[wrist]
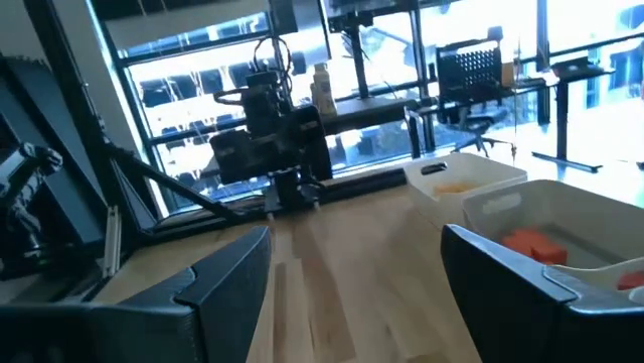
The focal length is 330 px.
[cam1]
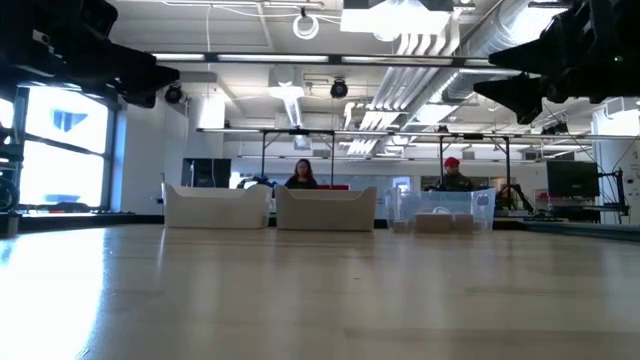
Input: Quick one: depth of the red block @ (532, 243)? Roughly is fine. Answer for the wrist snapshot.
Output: It's roughly 0.4 m from the lens.
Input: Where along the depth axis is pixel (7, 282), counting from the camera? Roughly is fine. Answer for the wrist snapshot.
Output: Somewhere near 0.7 m.
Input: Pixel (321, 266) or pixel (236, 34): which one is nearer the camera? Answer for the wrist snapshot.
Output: Pixel (321, 266) is closer to the camera.
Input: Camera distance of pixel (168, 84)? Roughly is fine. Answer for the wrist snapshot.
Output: About 3.3 m from the camera.
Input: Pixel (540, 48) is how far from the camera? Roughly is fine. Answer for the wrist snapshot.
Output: 3.5 m from the camera.
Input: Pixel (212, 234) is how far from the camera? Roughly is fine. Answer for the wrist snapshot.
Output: 0.7 m, roughly.
